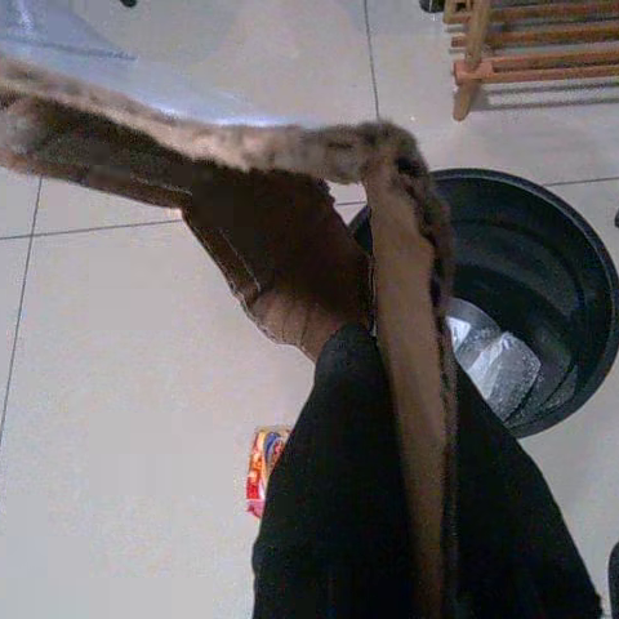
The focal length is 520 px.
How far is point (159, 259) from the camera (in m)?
0.757
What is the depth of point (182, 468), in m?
0.660
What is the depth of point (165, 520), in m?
0.642
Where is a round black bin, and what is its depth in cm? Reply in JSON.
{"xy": [535, 267], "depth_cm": 54.3}
